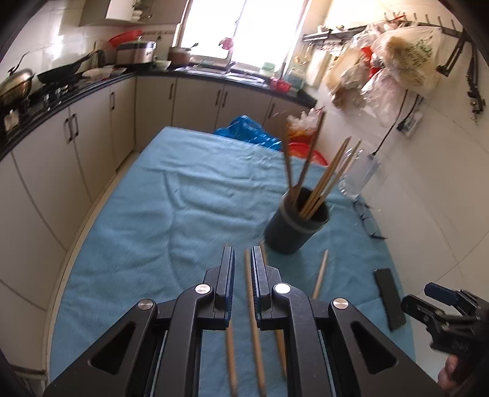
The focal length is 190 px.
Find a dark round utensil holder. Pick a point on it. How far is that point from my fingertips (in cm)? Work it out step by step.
Where the fingertips would meet: at (243, 252), depth ≈ 13.1 cm
Dark round utensil holder: at (287, 231), depth ≈ 28.5 cm
Forward = object depth − fingertip depth = 28.5 − 13.1 = 15.4 cm
Right of the fingertips ≈ 6.9 cm
Down from the fingertips ≈ 0.8 cm
Straight-line distance = √(forward² + right² + down²) = √(15.4² + 6.9² + 0.8²) = 16.9 cm
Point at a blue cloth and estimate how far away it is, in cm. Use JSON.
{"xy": [196, 193], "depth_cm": 36.9}
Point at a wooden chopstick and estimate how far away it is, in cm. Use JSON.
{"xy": [255, 336], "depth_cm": 20.8}
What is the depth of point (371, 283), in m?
0.32
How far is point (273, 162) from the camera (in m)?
0.54
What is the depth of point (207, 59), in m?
1.48
